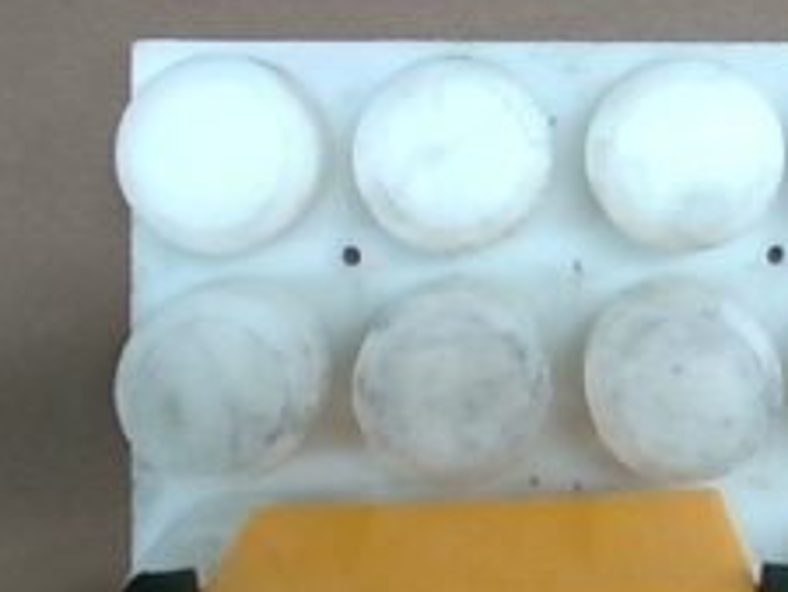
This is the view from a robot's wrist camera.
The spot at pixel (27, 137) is 0.0 centimeters above the work surface.
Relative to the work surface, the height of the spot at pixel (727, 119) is 2.3 centimeters.
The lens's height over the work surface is 20.5 centimeters.
